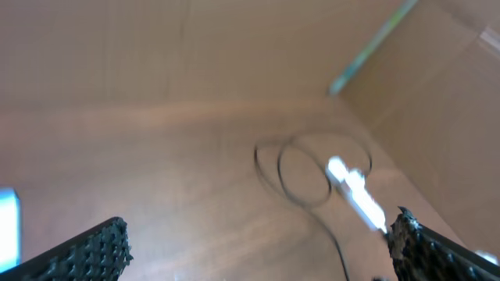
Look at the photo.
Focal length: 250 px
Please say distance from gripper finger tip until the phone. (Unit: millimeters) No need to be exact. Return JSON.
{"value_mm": 423}
